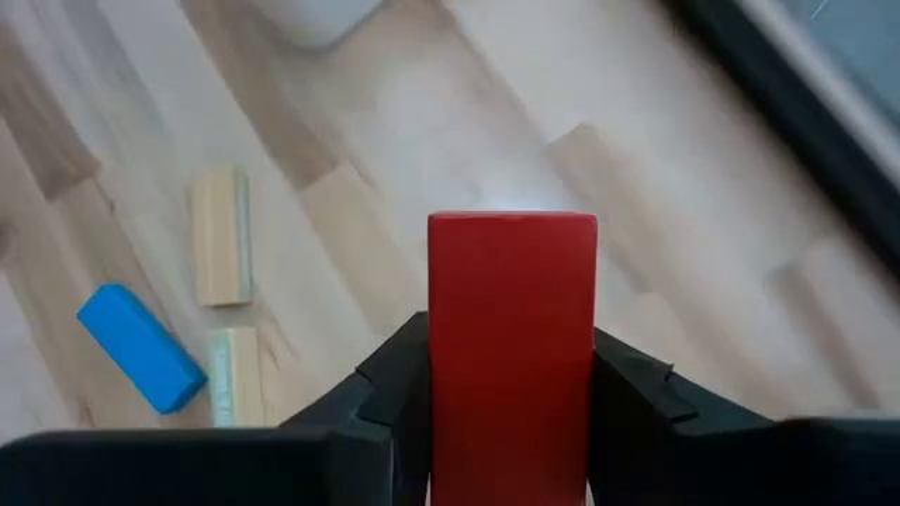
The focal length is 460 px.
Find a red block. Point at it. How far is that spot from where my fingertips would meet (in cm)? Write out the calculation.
Where the fingertips would meet: at (501, 333), depth: about 10.9 cm
Red block: at (511, 259), depth: about 8.1 cm
Forward = object depth - fingertip depth = 8.1 - 10.9 = -2.8 cm
Right of the fingertips: about -0.1 cm
Down from the fingertips: about -1.8 cm
Total distance = sqrt(forward^2 + right^2 + down^2) = sqrt((-2.8)^2 + (-0.1)^2 + (-1.8)^2) = 3.3 cm
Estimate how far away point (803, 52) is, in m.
0.23
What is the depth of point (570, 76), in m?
0.25
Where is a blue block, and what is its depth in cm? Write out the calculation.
Pixel: (142, 346)
Edges: (95, 293), (188, 401)
Apparent size = sqrt((188 - 95)^2 + (401 - 293)^2) = 143 px
Real size: about 8.1 cm
Depth = focal length * real size / apparent size = 460 * 8.1 / 143 = 26.1 cm
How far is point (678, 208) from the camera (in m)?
0.23
